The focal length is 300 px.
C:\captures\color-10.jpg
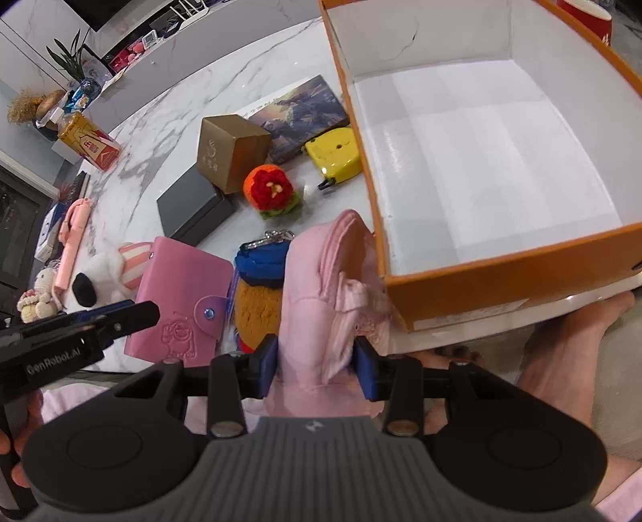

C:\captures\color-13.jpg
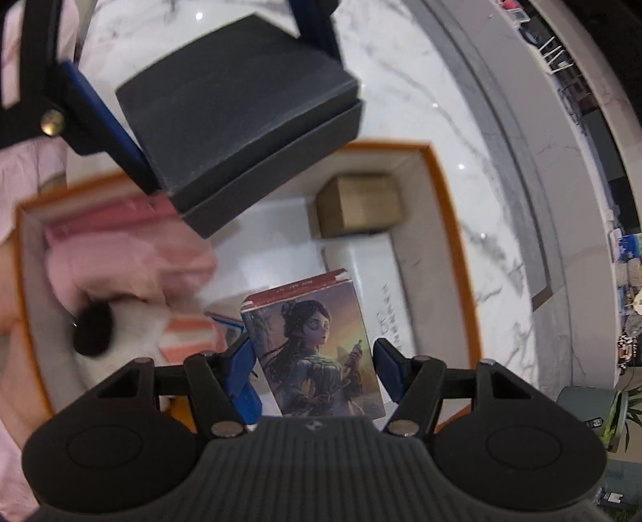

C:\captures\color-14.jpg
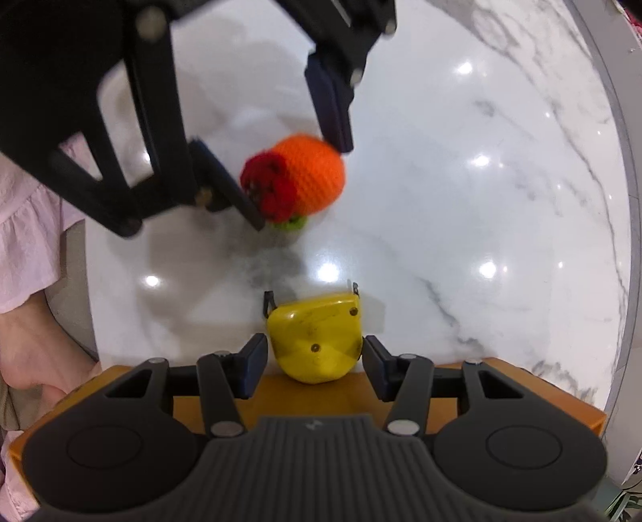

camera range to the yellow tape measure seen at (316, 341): 5.2 in
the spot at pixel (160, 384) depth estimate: 2.8 in
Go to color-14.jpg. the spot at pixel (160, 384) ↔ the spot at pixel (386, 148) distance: 7.9 in
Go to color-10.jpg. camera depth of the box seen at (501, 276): 3.8 in
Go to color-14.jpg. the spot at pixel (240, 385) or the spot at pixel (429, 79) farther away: the spot at pixel (429, 79)
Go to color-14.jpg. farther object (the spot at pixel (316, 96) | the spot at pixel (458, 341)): the spot at pixel (458, 341)
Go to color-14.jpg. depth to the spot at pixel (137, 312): 7.7 in
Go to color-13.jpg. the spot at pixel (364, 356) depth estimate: 4.8 in
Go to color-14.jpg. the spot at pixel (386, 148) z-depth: 7.9 in
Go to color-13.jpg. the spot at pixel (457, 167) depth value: 13.9 in
